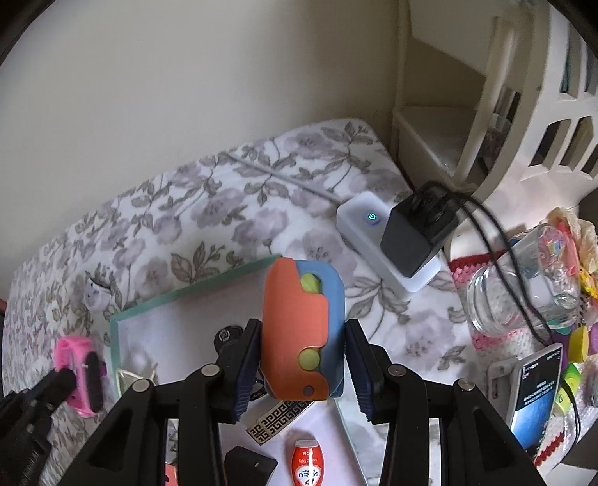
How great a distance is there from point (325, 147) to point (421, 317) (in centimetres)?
26.6

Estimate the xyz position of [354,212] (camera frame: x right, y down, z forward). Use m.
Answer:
(0.055, -0.031, 0.237)

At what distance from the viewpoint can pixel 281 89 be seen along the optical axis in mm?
331

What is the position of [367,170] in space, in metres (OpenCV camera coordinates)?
(0.092, -0.099, 0.305)

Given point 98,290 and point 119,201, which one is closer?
point 98,290

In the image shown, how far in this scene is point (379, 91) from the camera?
35.3 cm

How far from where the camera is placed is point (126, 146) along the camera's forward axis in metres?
0.324

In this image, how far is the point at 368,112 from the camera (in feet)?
1.271

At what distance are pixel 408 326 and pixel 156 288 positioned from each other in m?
0.289

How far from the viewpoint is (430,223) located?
145 mm

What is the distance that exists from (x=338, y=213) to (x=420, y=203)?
4.07 inches

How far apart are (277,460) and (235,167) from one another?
0.375m

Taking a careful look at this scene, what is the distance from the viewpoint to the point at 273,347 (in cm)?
9.8

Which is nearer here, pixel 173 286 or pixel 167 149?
pixel 173 286

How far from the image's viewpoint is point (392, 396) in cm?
6.3

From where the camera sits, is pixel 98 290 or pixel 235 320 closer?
pixel 235 320

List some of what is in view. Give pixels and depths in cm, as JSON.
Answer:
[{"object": "power strip", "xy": [374, 228], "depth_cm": 22.4}, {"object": "patterned gold clip", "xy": [280, 416], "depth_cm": 16.0}, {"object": "tray", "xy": [194, 287], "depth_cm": 22.4}]

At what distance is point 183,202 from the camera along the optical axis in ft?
1.072
